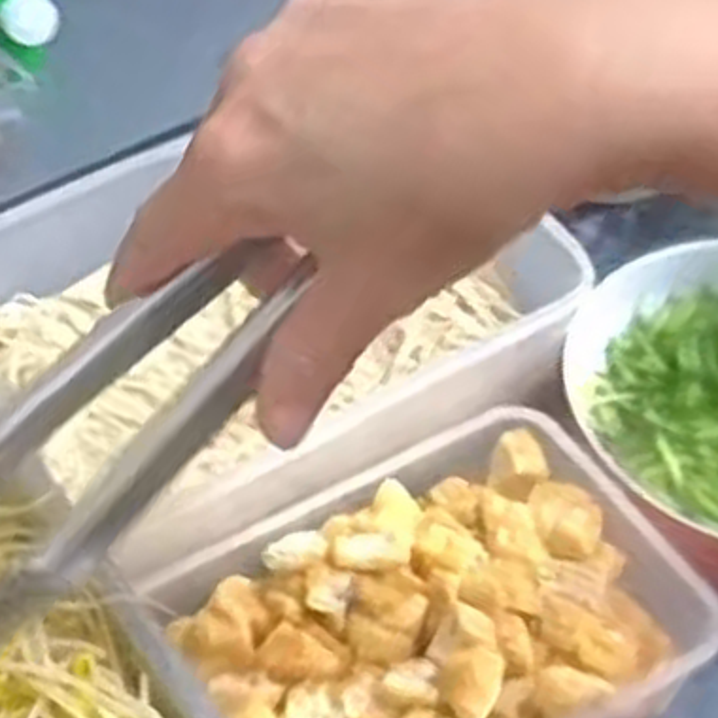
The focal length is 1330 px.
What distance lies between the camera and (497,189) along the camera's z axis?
28.9cm

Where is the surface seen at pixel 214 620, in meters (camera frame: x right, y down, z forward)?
(-0.061, 0.111, 0.554)

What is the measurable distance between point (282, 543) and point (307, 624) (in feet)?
0.147

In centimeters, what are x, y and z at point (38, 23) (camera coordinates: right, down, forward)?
(-47.6, -49.6, 197.3)

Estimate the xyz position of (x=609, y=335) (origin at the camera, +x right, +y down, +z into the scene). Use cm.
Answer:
(13.2, -1.1, 73.5)

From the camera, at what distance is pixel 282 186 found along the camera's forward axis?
0.992 ft

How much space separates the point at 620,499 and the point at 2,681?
286 mm

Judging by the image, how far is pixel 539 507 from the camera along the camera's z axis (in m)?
0.614

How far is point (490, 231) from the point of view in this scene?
0.297 m

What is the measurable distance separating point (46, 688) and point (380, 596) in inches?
6.02

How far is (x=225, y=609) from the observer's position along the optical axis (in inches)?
21.95

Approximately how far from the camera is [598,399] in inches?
27.98

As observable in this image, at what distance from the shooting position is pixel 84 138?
7.083 ft

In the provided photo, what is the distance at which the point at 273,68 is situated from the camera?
0.307 metres

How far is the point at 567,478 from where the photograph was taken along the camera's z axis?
61.7 cm

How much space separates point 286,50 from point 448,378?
364 millimetres
